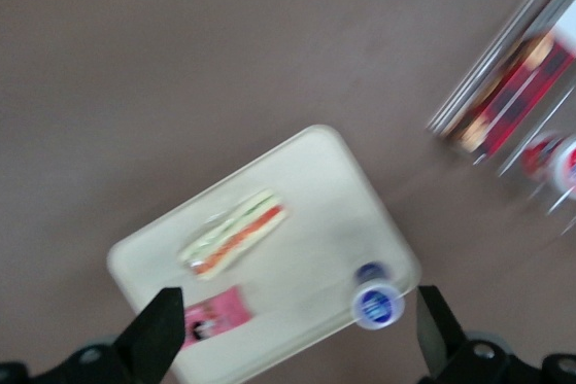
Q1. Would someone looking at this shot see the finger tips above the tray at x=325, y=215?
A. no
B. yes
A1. A

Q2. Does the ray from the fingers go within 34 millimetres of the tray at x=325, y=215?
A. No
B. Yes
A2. A

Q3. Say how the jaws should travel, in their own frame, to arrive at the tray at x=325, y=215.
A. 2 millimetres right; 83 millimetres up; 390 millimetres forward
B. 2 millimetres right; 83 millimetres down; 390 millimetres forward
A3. B

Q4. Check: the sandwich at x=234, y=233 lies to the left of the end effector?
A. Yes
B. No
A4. A

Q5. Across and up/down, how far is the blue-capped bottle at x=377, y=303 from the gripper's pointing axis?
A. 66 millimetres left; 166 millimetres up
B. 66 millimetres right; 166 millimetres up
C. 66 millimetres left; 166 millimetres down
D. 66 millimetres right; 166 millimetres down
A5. D

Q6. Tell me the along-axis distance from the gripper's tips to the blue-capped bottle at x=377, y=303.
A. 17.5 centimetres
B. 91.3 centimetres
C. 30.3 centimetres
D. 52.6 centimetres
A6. C

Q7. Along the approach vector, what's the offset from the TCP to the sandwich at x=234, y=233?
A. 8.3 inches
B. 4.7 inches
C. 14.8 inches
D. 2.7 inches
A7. C

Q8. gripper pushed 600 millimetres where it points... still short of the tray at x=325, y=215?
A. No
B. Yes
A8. A

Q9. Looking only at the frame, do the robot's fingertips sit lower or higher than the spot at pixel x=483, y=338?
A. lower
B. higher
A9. B

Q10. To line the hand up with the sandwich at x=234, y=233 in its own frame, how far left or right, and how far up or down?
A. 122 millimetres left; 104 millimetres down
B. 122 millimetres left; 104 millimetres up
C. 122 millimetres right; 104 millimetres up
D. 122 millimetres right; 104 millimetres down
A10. A

